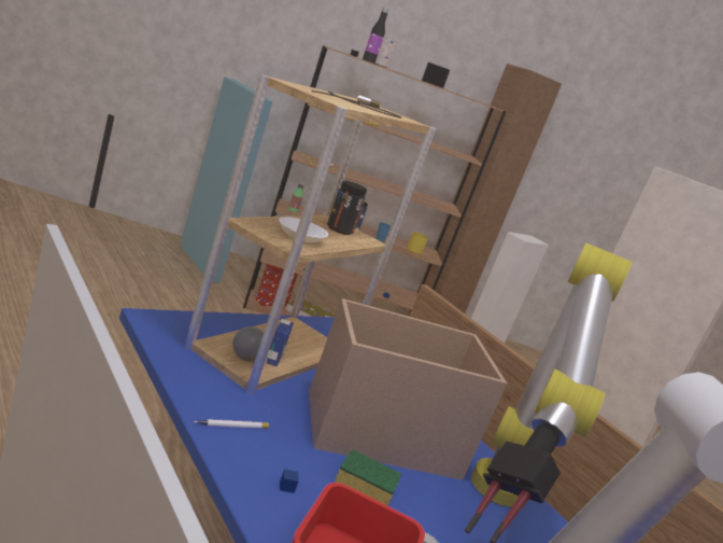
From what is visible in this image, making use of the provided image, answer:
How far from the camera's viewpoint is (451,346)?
4.458 feet

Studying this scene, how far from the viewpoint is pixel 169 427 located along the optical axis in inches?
83.14

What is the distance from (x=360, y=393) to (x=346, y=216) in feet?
1.44

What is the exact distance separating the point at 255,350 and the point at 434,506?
467 mm

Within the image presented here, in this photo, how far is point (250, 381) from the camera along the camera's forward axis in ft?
4.15

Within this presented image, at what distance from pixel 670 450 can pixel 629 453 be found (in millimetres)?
744

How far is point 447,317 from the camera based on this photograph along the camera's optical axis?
183.5cm

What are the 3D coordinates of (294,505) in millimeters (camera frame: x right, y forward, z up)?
(-106, 1020, -368)

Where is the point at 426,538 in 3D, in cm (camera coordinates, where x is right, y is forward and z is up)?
(10.2, 101.6, -41.8)

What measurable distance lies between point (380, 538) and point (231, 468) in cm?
26.4

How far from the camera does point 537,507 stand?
4.081 feet

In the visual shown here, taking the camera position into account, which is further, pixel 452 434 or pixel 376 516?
pixel 452 434

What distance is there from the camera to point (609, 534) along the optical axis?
719mm

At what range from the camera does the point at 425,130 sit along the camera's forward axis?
4.559 ft

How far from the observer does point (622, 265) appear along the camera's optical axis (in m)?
1.16

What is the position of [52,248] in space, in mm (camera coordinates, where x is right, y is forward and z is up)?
(-582, 1218, 43)

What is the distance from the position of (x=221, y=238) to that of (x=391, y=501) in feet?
1.93

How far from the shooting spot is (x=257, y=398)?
127.3 cm

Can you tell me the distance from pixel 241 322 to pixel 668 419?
41.27 inches
